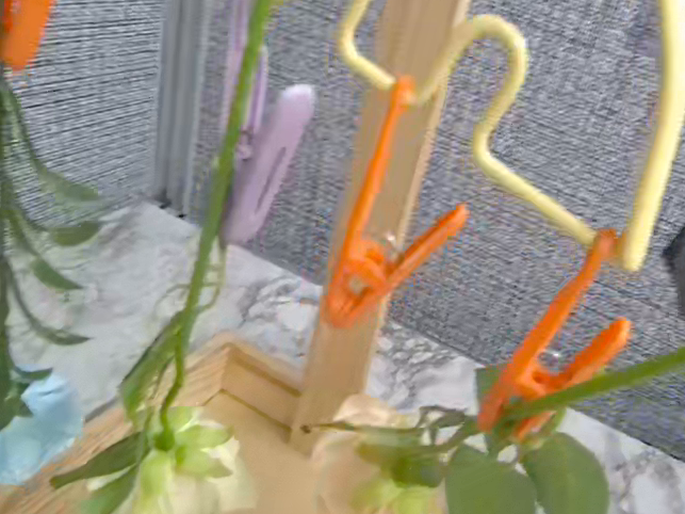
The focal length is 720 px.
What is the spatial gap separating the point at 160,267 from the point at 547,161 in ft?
1.347

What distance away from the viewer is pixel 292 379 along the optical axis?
1.875 feet

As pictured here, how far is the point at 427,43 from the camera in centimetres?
43.2

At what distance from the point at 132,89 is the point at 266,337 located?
1.091 ft

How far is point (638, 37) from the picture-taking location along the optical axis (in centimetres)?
68.6

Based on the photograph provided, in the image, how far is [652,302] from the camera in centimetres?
74.4

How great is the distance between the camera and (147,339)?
2.115 ft

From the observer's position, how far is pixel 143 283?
72.6cm

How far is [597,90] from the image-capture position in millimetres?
712

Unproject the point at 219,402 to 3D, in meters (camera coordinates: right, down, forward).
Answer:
(-0.103, 0.118, 0.589)

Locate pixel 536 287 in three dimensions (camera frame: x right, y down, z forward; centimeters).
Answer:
(21.1, 3.7, 79.0)

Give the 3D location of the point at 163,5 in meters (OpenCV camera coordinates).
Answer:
(-0.203, -0.257, 0.846)

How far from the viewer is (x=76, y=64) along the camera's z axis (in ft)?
2.476

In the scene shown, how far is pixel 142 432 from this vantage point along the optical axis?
1.032 feet

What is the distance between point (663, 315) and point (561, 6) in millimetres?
301
